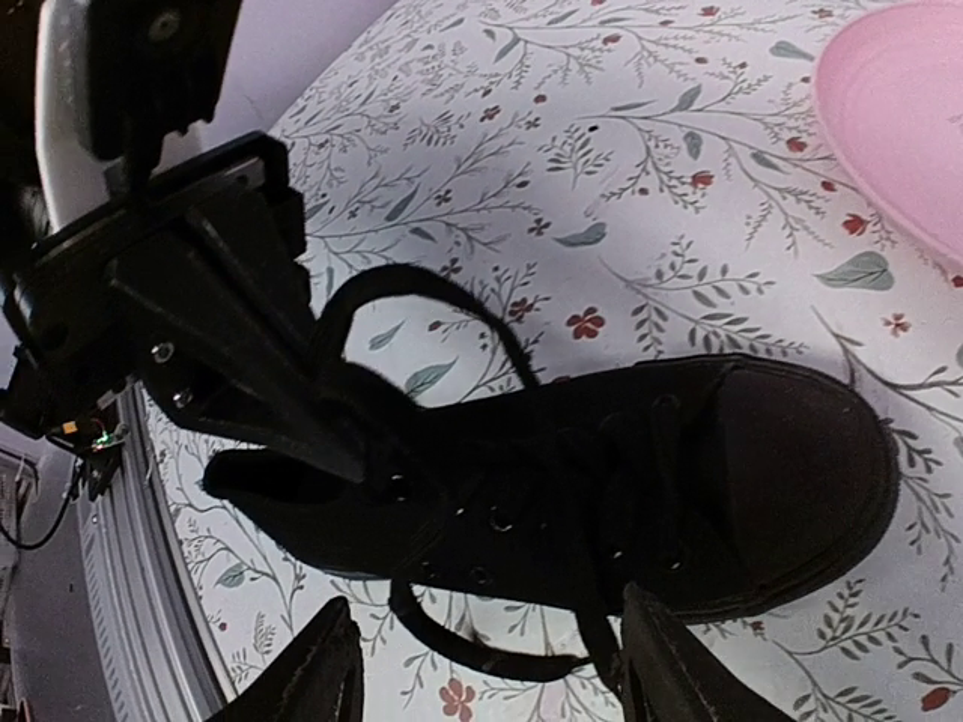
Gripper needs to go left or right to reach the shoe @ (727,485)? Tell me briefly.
Right, I think.
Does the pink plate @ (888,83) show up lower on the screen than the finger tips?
No.
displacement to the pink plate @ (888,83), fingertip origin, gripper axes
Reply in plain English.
Approximately 20.6 cm to the right, 13.8 cm up and 15.7 cm forward.
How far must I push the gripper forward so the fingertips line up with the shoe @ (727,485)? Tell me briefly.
The shoe @ (727,485) is 3.9 cm ahead.
